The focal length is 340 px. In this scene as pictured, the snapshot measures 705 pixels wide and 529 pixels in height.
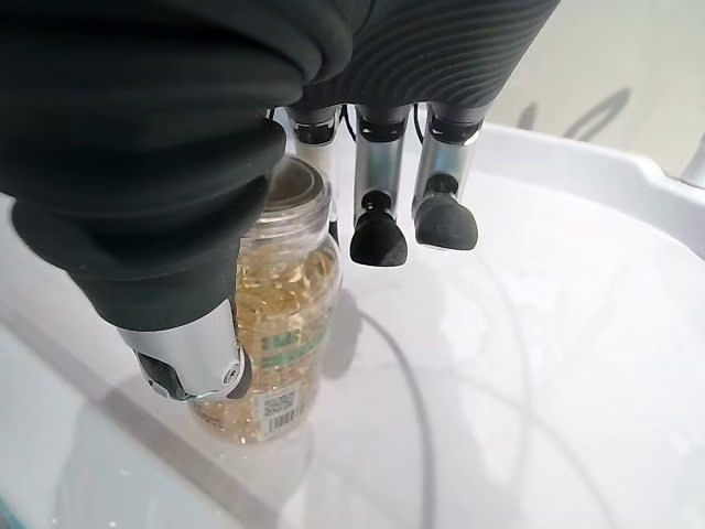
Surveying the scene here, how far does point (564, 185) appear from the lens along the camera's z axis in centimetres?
37.0

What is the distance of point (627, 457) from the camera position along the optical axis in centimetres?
14.0

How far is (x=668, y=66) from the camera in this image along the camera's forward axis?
1.459 feet

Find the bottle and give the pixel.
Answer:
(275, 320)

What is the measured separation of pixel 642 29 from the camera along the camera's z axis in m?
0.439

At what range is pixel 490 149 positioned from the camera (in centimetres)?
39.6

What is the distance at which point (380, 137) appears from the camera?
130mm
